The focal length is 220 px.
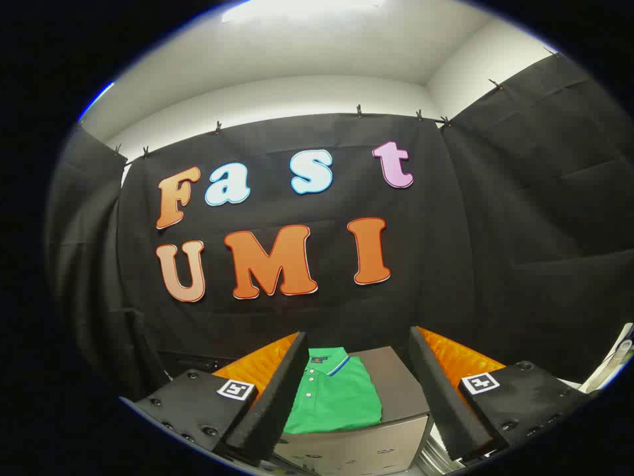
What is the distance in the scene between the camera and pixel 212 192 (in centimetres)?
95.7

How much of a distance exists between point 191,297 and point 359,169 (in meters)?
1.05

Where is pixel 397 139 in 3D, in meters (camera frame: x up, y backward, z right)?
(0.629, -1.009, 0.413)

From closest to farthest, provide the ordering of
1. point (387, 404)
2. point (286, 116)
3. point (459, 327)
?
point (387, 404) < point (459, 327) < point (286, 116)

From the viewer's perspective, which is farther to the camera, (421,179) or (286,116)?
(286,116)

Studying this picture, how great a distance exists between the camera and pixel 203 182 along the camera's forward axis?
97.2 centimetres

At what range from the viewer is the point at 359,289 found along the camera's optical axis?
0.86 metres

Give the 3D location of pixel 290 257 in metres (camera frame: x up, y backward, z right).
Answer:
(-0.090, -0.876, -0.108)

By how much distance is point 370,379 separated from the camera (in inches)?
13.95

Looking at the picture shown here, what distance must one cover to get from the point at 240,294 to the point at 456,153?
1363 mm

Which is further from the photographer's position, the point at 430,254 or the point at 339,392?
the point at 430,254

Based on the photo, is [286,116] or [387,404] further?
[286,116]

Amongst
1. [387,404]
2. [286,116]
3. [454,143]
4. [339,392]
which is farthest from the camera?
[286,116]

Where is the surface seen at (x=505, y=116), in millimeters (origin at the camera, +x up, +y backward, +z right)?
(716, -565, 853)

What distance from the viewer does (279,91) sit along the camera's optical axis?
1210 mm

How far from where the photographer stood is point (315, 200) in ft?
3.05

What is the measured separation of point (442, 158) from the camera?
3.218 ft

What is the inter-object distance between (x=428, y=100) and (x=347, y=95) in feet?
2.13

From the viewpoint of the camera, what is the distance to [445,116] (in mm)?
1078

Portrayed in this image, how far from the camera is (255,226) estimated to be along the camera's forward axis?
2.982 ft

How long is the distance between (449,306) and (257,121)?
1.53 m

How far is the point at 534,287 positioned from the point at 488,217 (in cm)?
44.9

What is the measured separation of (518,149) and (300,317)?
1296mm
